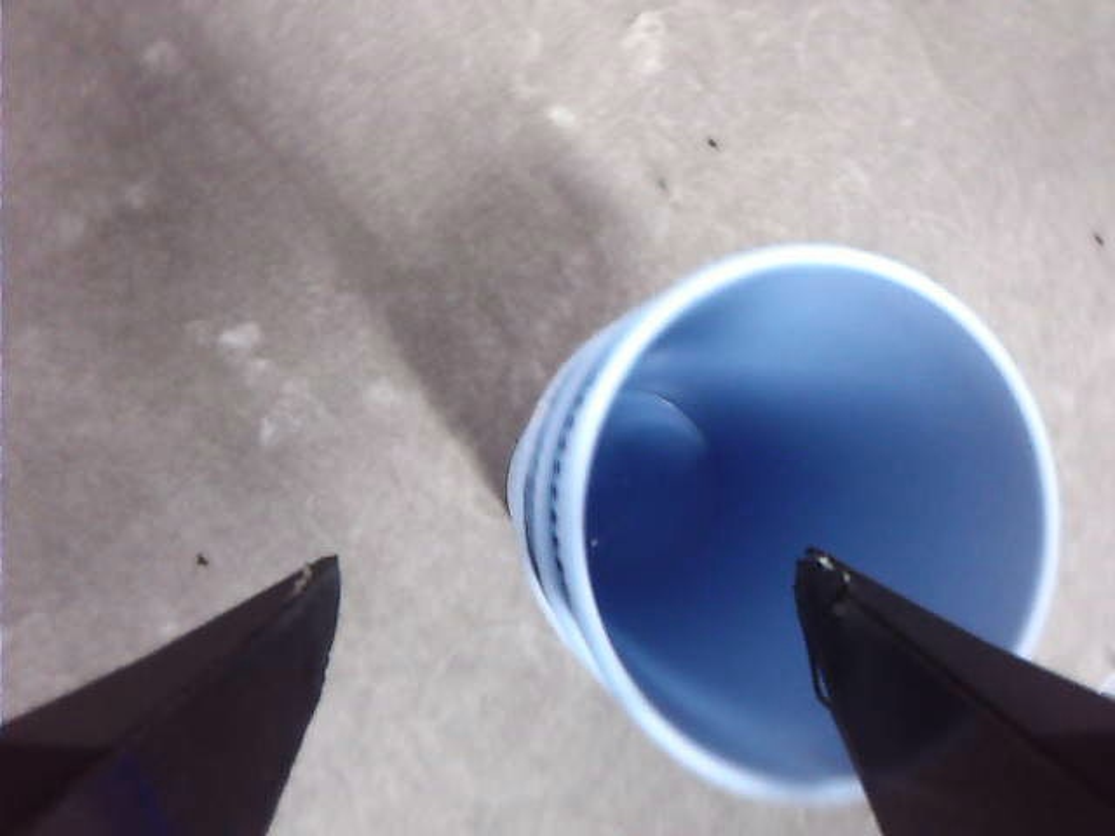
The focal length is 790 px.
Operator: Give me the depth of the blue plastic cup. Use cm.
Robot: 25.4 centimetres
